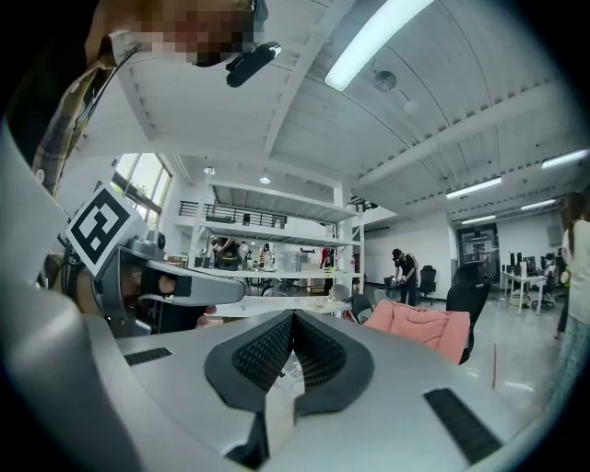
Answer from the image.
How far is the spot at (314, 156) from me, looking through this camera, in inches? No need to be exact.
About 85 in
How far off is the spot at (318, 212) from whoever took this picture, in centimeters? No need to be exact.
About 192 cm
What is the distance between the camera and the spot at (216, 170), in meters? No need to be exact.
About 4.80 m
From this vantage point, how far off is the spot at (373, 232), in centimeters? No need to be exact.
About 533 cm
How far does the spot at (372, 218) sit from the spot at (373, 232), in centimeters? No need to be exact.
About 118 cm
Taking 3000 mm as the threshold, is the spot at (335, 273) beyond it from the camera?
Nope
